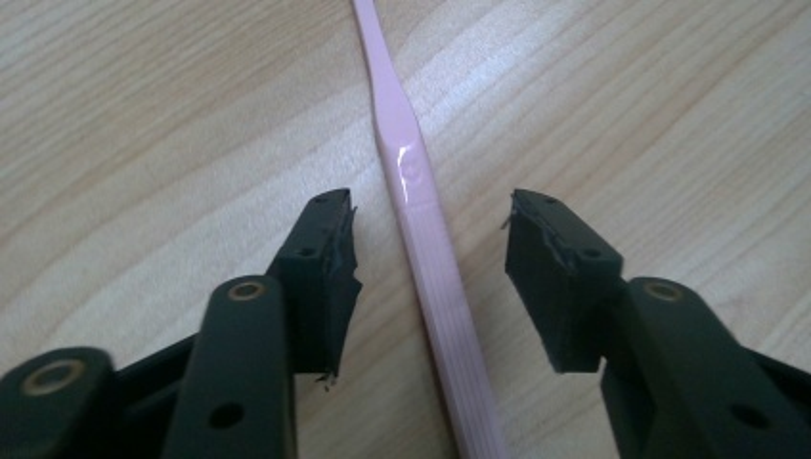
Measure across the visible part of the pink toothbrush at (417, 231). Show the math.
Real size: about 1.3 cm
Edges: (402, 236), (444, 225)
Size in the image = sqrt((444 - 402)^2 + (236 - 225)^2) = 43 px
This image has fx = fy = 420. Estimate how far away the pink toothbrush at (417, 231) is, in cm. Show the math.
Distance = focal length * real size / size in the image = 420 * 1.3 / 43 = 12.7 cm
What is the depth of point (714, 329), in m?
0.062
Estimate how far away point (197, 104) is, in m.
0.118
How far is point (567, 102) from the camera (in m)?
0.129
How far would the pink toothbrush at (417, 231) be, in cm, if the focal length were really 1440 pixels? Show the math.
Distance = focal length * real size / size in the image = 1440 * 1.3 / 43 = 43.5 cm
